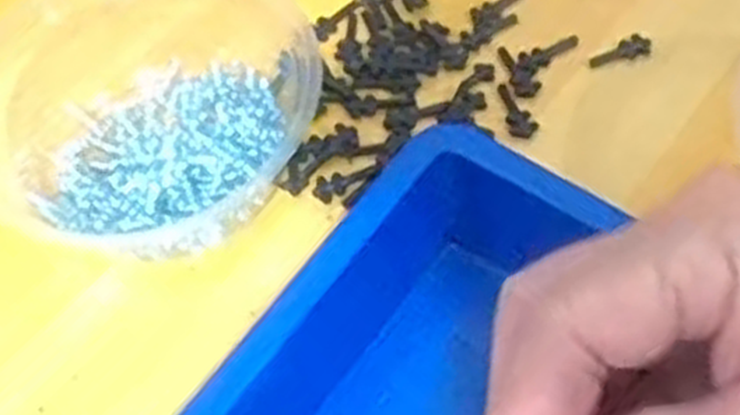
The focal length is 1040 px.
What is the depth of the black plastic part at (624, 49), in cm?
46.0
